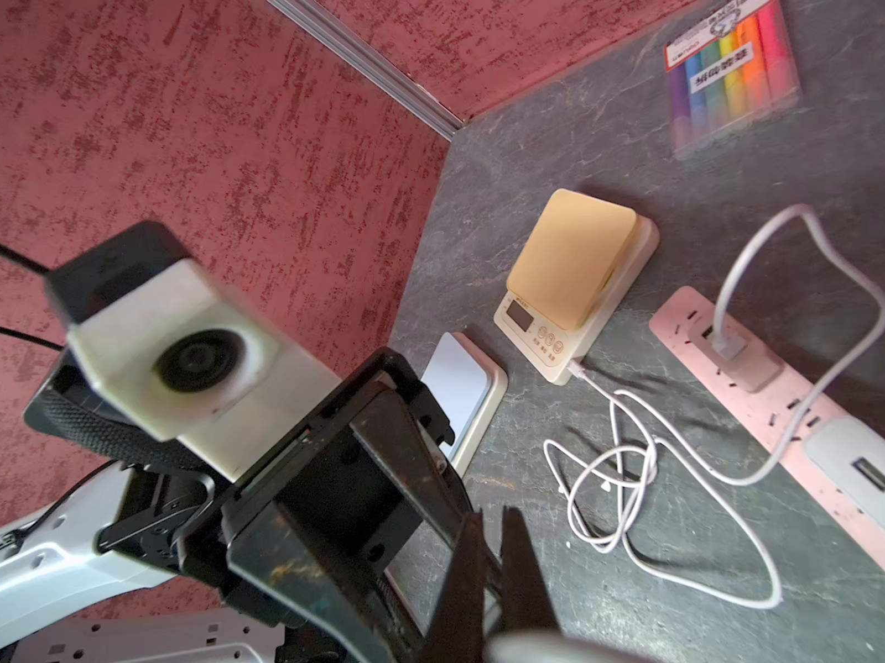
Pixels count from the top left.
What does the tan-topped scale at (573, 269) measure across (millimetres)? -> 175 mm.
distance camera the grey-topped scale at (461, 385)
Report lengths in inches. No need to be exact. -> 18 in.
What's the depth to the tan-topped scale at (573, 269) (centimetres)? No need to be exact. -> 38 cm.
